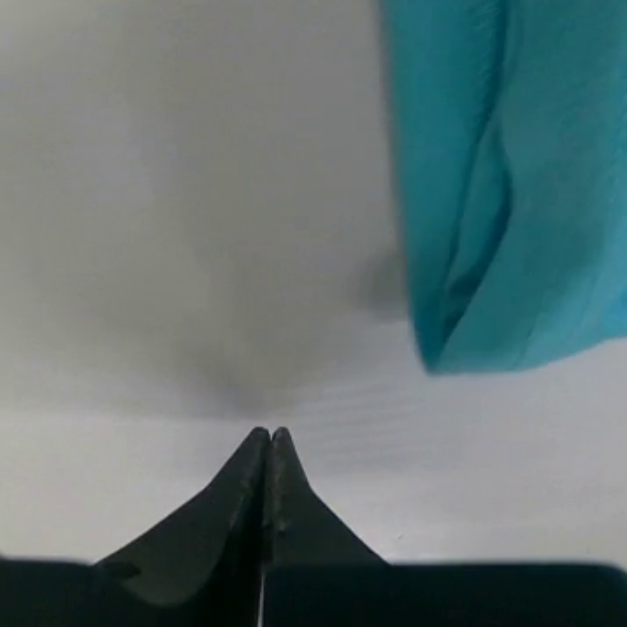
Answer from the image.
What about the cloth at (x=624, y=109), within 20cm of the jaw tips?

yes

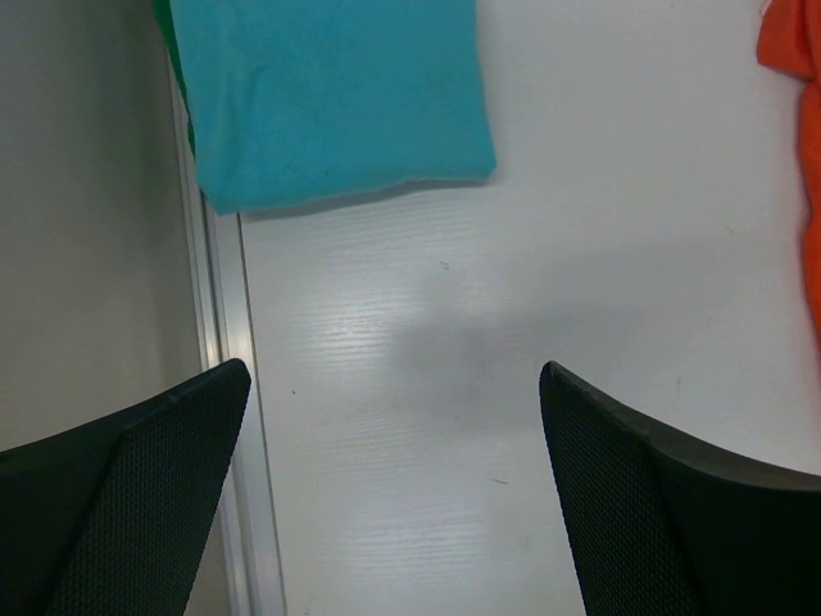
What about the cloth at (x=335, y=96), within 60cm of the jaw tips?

yes

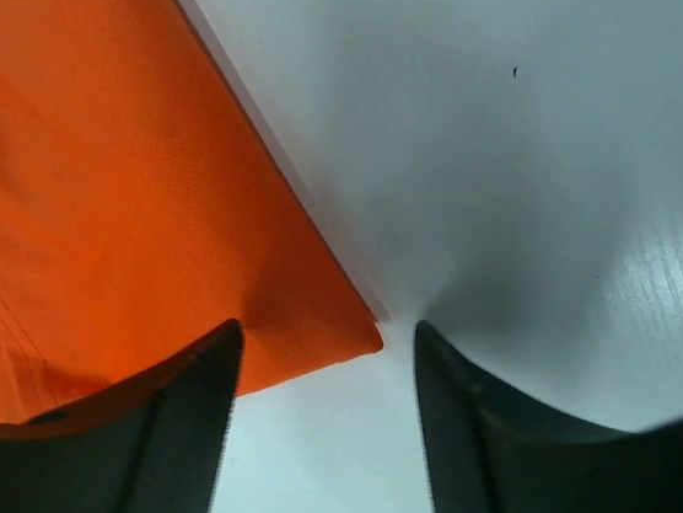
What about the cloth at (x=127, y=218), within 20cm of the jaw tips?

yes

